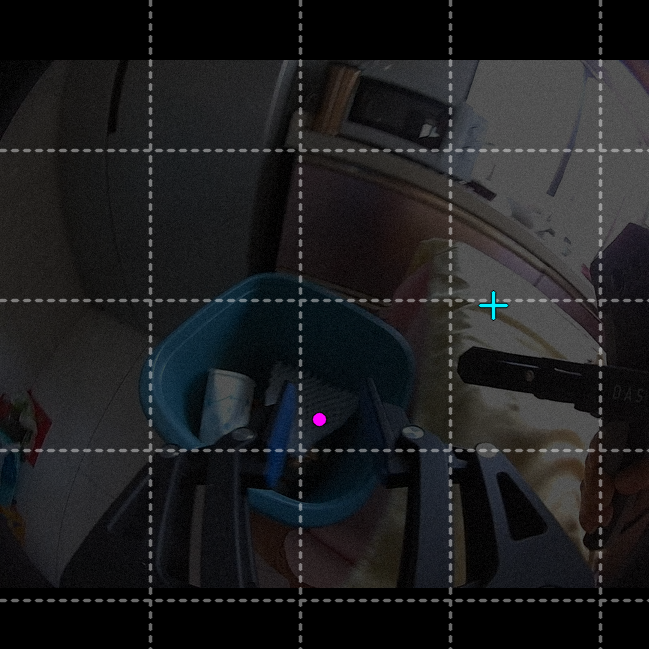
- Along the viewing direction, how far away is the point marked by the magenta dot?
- 0.257 m
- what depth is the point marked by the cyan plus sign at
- 0.226 m
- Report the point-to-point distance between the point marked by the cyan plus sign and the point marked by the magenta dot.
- 0.227 m
